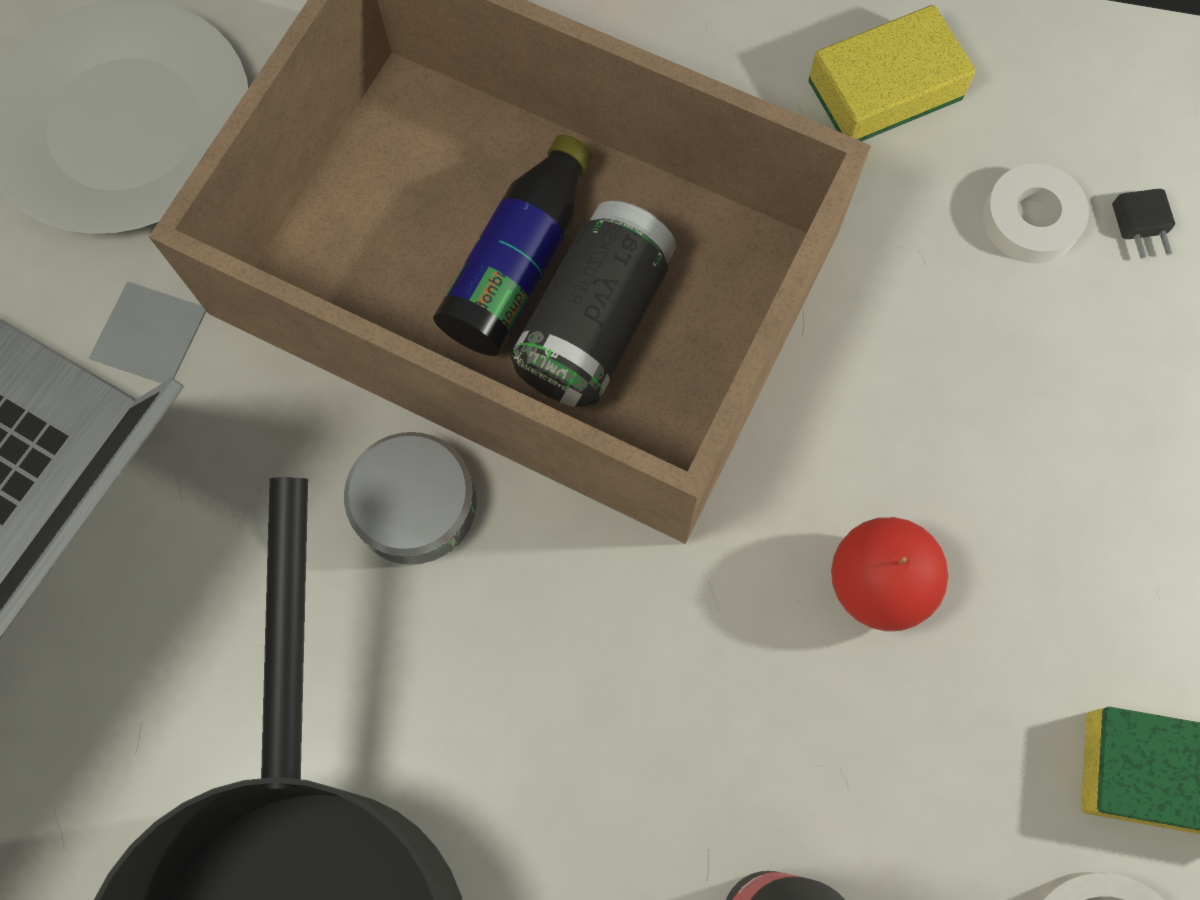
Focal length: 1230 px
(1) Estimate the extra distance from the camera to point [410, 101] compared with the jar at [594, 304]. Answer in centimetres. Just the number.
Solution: 12.4
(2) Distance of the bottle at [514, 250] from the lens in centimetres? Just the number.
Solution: 84.0
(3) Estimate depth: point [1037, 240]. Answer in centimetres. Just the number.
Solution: 87.6
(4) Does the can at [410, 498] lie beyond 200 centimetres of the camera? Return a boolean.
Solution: false
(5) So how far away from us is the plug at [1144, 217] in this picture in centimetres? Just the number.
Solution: 88.3
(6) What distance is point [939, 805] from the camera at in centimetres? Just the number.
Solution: 78.0
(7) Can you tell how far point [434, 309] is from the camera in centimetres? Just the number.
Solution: 88.3
